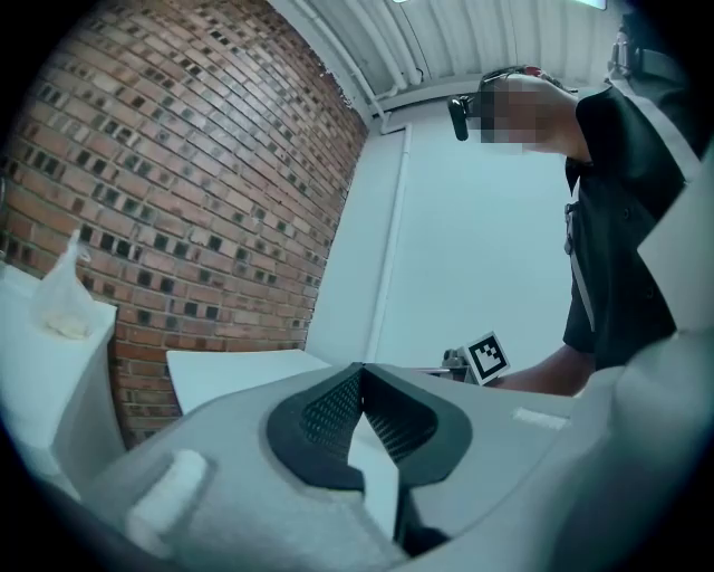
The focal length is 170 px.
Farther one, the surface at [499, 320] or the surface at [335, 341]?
the surface at [335, 341]
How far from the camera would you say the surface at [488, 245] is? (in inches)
22.6 inches
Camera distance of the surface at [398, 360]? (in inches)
25.1 inches
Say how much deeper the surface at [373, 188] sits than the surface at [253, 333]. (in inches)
12.7 inches
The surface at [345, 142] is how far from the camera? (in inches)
37.7 inches
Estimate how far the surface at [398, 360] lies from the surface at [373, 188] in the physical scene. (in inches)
37.5 inches
